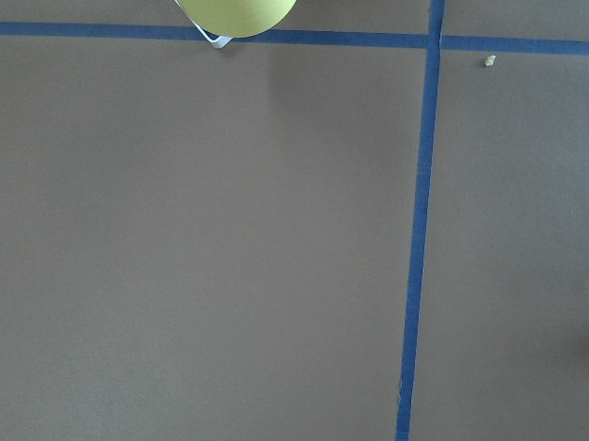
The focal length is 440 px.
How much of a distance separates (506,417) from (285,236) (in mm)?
214

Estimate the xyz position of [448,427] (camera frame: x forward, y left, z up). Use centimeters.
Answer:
(33.0, -11.6, -15.6)

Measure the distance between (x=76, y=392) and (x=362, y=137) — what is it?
0.300m

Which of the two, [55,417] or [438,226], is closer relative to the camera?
[438,226]

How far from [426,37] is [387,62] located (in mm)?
32

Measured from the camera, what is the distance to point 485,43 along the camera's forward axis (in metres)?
0.308

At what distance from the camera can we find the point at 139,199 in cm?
33.3

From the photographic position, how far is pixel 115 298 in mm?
340

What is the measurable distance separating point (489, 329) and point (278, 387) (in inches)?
6.44

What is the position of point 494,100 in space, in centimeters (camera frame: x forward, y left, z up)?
(31.0, -14.1, 8.5)

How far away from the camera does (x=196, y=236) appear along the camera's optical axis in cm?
33.2

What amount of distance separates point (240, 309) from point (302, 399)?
84 millimetres

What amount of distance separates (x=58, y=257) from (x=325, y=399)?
234 mm

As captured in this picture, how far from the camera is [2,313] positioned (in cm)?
34.7

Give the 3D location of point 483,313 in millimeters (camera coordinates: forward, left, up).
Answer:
(322, -138, -68)

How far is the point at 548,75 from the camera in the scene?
30.6cm

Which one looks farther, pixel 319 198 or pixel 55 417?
pixel 55 417

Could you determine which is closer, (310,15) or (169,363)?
(310,15)

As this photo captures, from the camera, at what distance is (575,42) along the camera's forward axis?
0.996ft

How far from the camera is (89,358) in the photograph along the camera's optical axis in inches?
13.59

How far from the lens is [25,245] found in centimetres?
34.2
